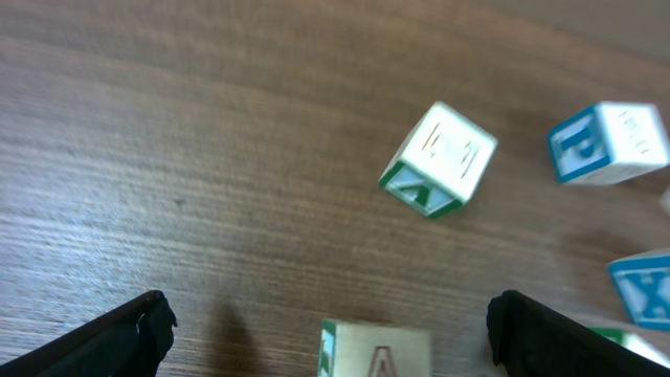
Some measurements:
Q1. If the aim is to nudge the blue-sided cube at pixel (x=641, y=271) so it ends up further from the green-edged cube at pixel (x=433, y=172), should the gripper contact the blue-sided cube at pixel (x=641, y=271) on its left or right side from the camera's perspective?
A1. left

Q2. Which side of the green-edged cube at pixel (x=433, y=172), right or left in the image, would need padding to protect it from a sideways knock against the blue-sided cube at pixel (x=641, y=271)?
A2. right

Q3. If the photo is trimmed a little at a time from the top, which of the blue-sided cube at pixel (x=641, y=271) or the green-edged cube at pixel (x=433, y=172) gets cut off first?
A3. the green-edged cube

